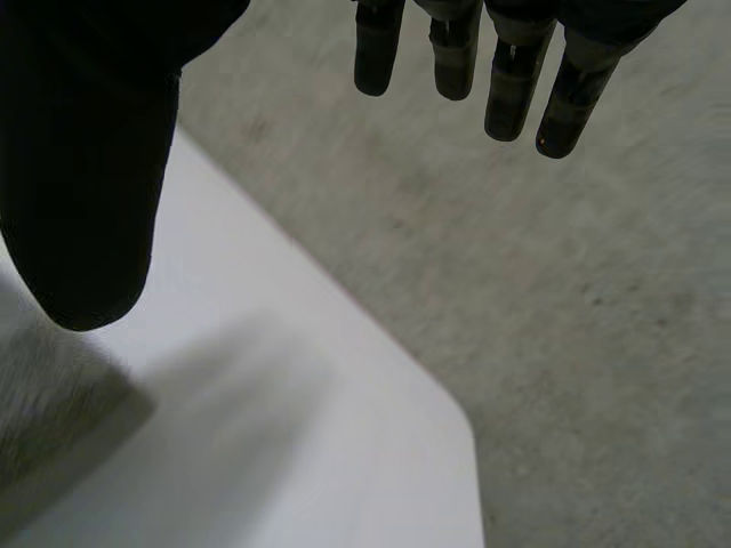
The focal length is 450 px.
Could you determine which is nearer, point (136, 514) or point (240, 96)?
point (136, 514)

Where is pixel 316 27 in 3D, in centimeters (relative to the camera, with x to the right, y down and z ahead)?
(-5.1, -27.7, 51.1)

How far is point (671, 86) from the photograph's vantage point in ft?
1.51

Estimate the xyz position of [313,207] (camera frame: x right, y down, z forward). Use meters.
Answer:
(-0.059, -0.078, 0.558)

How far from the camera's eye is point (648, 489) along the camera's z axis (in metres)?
0.56

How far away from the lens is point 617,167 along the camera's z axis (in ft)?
1.60

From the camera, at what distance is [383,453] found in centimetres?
35.4

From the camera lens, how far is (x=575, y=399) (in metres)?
0.55

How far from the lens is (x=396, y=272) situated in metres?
0.56

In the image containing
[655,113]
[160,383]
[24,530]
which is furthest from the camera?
[655,113]

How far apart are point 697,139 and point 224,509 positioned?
54.9 cm

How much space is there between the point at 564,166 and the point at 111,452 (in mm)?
490

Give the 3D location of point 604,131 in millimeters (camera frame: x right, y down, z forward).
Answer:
(262, -149, 482)

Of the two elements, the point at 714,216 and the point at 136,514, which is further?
the point at 714,216

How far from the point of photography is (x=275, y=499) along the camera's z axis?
24.1 centimetres

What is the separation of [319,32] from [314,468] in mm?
459

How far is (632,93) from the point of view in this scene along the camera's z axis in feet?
1.54

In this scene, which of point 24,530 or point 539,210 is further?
point 539,210

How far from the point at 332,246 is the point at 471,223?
6.69 inches

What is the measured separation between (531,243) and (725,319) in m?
0.23

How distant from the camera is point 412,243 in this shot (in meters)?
0.55

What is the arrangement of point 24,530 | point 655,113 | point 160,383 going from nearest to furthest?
point 24,530 → point 160,383 → point 655,113

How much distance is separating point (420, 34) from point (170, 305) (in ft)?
1.28
